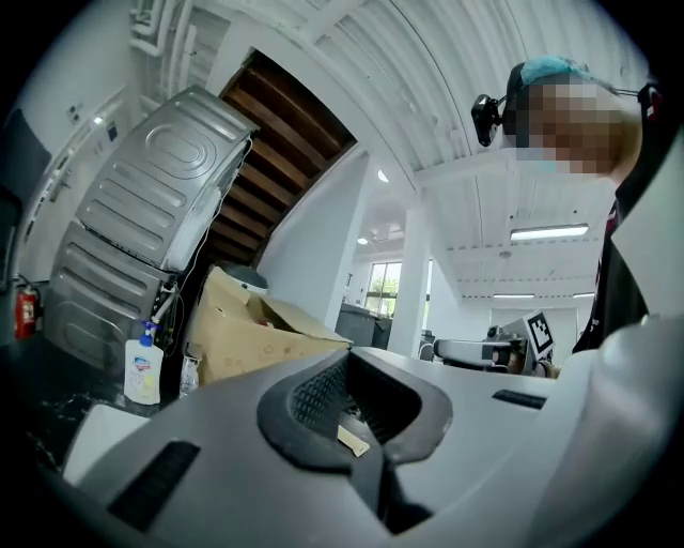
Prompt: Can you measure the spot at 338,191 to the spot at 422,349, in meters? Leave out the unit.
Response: 2.58

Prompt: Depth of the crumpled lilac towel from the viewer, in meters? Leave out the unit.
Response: not in the image

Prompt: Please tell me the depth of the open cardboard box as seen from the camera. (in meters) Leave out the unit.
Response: 0.44

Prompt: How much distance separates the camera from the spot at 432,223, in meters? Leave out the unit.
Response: 2.04

